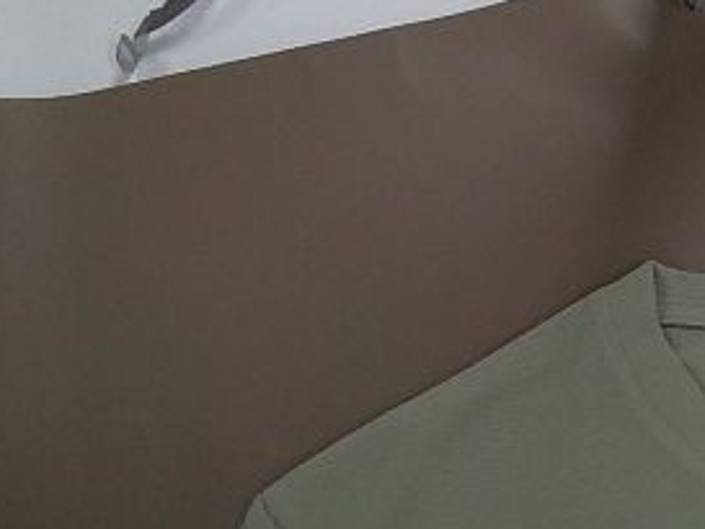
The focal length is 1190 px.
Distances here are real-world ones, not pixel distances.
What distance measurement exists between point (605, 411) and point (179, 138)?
21.7 centimetres

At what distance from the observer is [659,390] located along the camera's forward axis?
0.426m

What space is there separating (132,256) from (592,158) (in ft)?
0.625

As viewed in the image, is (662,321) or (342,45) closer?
(662,321)

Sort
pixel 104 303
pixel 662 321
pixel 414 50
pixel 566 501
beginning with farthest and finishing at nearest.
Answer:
pixel 414 50 > pixel 104 303 > pixel 662 321 > pixel 566 501

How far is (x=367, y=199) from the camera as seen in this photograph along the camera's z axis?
0.489 metres

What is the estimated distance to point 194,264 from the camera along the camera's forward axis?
0.486 meters

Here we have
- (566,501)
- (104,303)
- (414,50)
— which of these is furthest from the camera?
(414,50)

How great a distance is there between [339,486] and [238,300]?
89 mm

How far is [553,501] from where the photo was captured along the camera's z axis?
1.356ft

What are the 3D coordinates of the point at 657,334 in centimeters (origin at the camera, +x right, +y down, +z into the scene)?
(11.3, 2.6, 43.7)

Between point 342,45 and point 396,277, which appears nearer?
point 396,277

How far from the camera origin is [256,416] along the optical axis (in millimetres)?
449

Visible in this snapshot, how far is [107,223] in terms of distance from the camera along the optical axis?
0.502 metres

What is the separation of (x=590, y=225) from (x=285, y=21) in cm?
28.0

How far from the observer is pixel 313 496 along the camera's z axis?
1.404 ft

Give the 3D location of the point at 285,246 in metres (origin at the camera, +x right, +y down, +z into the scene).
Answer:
(-0.027, -0.007, 0.484)

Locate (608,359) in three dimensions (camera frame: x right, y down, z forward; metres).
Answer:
(0.095, 0.035, 0.436)

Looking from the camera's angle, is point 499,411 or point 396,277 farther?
point 396,277

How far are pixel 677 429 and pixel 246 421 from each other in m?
0.158

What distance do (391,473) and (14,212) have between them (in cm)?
19.9

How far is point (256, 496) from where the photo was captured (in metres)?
0.432

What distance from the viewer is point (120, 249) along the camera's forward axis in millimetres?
495
